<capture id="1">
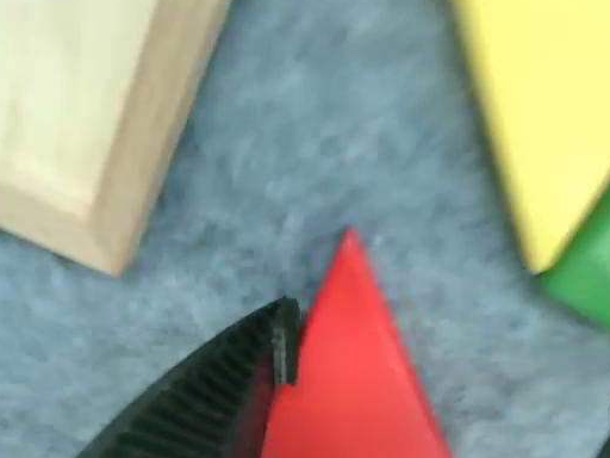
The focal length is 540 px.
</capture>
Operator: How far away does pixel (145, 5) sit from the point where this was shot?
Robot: 9.7 centimetres
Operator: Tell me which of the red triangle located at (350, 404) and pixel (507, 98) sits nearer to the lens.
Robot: pixel (507, 98)
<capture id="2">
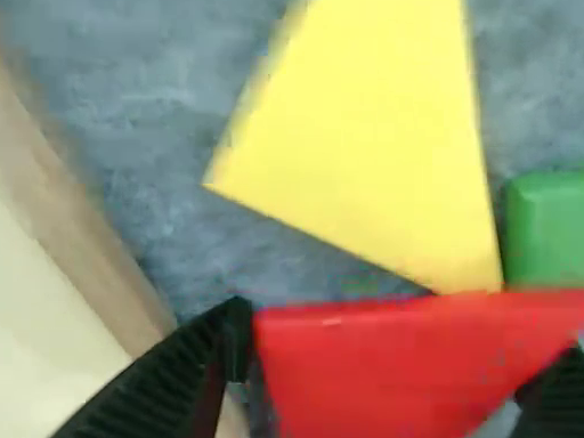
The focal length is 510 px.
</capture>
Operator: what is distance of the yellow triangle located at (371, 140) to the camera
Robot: 9.1 centimetres
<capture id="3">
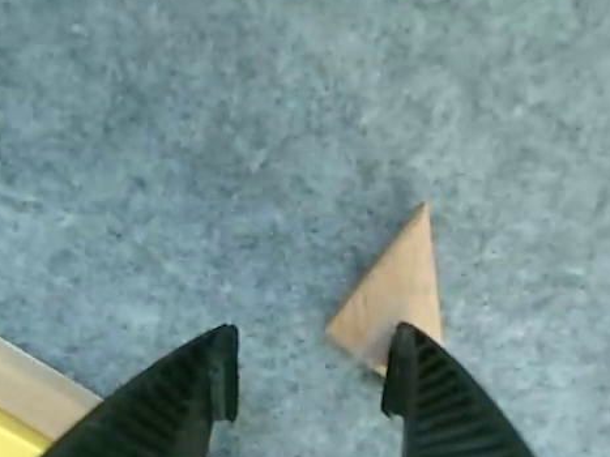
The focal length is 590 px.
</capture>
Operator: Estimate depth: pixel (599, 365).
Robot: 13.3 centimetres
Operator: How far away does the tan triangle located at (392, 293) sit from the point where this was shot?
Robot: 13.0 centimetres
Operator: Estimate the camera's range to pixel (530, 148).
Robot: 12.9 centimetres
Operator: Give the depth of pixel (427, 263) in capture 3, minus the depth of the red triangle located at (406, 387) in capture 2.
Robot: 2.1 centimetres
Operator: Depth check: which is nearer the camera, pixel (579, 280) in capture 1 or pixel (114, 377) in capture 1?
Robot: pixel (579, 280) in capture 1
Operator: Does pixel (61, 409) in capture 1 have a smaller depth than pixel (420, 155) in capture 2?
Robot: no
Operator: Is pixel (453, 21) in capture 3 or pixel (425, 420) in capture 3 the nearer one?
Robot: pixel (425, 420) in capture 3
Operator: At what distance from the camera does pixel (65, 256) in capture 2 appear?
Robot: 9.6 centimetres
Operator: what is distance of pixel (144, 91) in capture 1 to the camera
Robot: 9.9 centimetres
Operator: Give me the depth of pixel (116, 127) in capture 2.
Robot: 9.6 centimetres
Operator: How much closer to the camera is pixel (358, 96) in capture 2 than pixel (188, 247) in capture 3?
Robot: 4.3 centimetres
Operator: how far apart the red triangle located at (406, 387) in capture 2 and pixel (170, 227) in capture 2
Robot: 6.0 centimetres
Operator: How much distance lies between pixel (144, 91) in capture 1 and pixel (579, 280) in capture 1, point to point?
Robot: 9.2 centimetres
